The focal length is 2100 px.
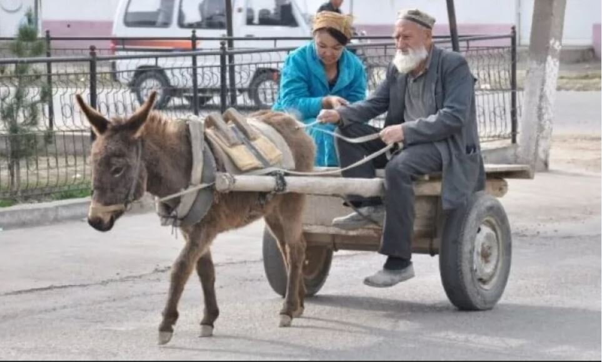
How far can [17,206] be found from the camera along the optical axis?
17.6 m

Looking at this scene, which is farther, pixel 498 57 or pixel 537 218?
pixel 498 57

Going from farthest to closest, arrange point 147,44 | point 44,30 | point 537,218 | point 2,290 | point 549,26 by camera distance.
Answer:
point 44,30 → point 147,44 → point 549,26 → point 537,218 → point 2,290

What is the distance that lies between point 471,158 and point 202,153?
6.33 ft

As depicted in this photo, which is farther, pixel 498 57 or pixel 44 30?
pixel 44 30

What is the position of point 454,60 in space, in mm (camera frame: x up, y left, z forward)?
(696, -885, 12071)

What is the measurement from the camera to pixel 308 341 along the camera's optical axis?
11.1 meters

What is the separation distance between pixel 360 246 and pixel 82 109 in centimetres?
302

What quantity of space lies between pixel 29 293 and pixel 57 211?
4259 millimetres

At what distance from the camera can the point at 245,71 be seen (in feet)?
74.4

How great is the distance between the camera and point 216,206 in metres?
11.0

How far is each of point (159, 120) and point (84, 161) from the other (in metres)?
9.36

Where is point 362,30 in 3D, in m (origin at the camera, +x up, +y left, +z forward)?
(3.06, -1.25, 42.74)

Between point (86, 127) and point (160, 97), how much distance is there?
1.89 meters

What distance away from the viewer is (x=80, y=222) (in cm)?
1774

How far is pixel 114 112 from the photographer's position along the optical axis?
67.8 ft

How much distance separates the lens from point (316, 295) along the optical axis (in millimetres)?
13332

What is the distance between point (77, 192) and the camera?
18909mm

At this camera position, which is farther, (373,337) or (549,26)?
(549,26)

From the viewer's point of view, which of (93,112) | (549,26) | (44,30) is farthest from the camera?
(44,30)

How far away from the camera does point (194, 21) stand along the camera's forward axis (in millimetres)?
35702

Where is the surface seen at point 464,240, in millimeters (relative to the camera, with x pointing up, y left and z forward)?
(-339, -928, 11928)
